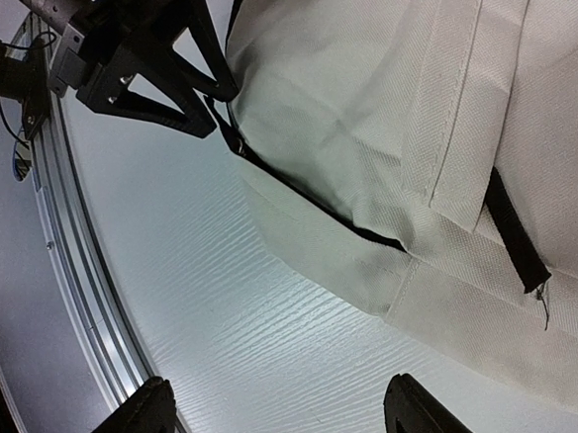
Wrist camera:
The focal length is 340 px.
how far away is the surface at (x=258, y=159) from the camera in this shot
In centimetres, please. Roughly 23.0 cm.
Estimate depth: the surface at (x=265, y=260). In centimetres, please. About 25.7 cm.
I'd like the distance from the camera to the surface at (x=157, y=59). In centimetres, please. It's about 15.9 cm away.
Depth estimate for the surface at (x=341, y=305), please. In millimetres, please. Roughly 233 mm.
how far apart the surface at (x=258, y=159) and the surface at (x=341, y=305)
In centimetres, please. Around 11.7 cm.
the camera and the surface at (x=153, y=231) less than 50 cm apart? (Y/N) Y
